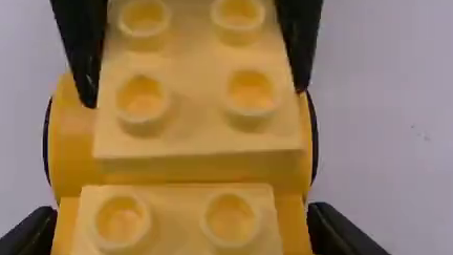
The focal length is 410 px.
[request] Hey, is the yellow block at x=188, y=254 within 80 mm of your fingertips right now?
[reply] yes
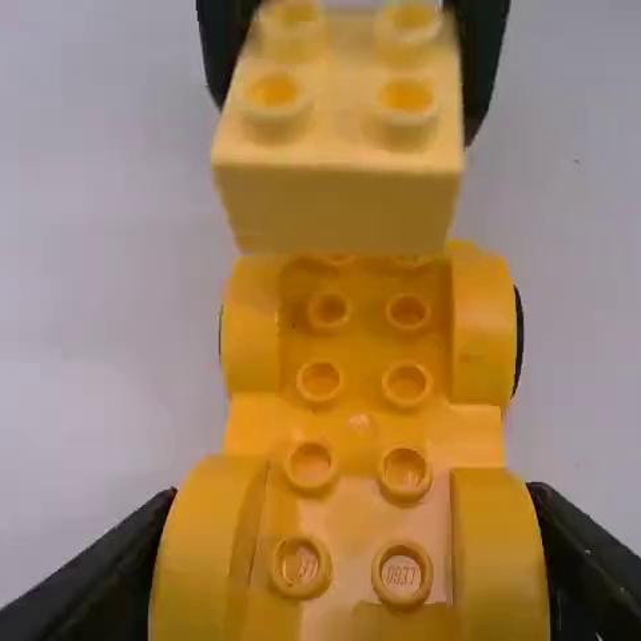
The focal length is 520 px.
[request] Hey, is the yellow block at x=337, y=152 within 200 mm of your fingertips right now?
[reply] yes
